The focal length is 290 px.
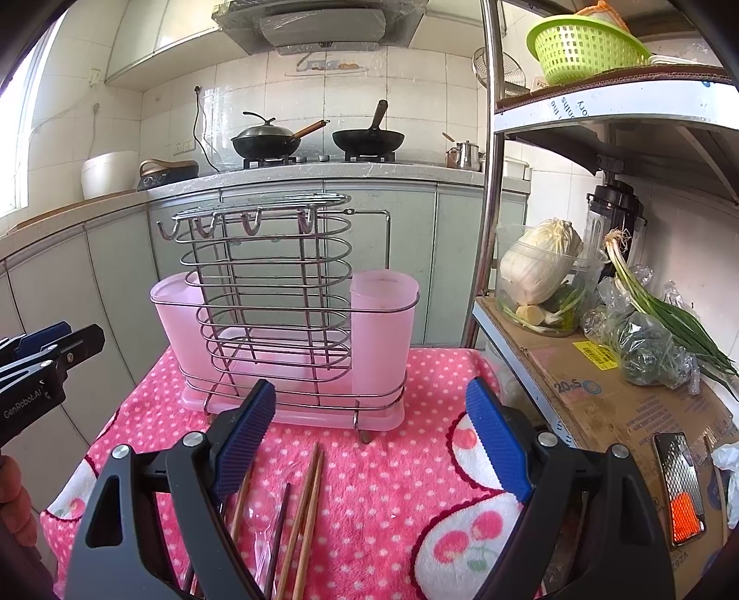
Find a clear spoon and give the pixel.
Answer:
[257,517]

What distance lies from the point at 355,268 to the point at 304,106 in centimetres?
97.9

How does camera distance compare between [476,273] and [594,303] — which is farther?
[476,273]

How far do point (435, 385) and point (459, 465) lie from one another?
0.402 feet

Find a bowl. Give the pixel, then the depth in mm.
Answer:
[541,268], 396 mm

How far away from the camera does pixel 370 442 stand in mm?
284

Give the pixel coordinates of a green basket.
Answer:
(584, 46)

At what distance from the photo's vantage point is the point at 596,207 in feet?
1.415

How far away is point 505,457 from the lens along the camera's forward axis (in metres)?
0.077

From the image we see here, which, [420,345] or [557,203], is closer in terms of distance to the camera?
[557,203]

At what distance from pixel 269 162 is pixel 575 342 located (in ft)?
4.219

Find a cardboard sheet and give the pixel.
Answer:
(614, 416)

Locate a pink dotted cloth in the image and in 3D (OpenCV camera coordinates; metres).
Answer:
[384, 480], at (0.013, 0.170, 0.237)

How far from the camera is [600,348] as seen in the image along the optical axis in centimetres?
37.7

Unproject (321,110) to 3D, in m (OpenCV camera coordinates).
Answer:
(-0.261, -1.024, 1.226)

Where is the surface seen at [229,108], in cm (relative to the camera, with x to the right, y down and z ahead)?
(-78.7, -109.4, 116.0)

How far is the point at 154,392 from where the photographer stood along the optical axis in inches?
11.95

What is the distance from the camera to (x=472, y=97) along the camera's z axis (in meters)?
1.203

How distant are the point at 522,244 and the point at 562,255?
7.3 centimetres

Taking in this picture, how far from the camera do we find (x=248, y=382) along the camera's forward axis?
0.299 metres

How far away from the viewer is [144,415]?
26.9 cm

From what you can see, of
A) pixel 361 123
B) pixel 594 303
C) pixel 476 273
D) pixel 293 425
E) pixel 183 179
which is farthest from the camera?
pixel 361 123

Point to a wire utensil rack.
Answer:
(273,296)
